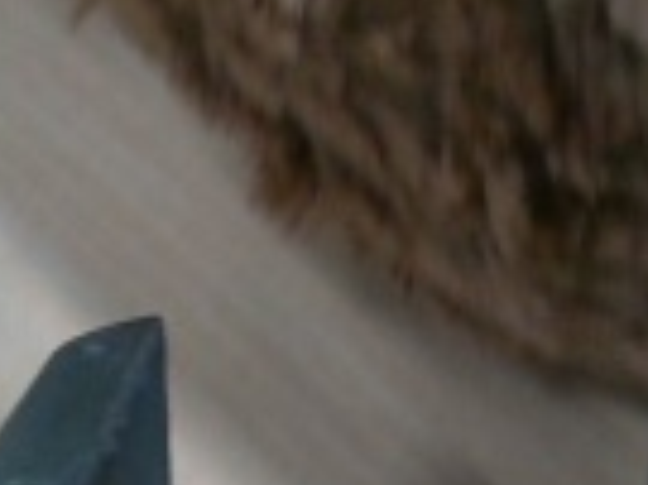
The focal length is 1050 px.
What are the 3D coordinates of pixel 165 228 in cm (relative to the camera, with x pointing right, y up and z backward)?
(-2.6, 0.2, -17.3)

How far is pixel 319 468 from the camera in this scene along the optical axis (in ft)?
0.489

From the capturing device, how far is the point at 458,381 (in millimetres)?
156

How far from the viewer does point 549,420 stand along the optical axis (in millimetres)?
151

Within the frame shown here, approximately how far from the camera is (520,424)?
0.497ft

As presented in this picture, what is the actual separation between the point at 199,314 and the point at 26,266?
0.099 ft

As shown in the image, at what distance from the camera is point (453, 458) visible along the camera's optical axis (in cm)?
14.9

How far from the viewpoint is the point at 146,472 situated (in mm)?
85

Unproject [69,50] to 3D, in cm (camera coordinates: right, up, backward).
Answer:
(-4.7, 3.5, -19.5)

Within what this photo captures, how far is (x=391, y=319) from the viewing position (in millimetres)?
162

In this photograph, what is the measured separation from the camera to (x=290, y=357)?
159mm

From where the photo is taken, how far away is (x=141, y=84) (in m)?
0.190

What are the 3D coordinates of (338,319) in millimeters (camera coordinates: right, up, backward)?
(2, -12, -163)

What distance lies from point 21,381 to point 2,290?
0.057 feet
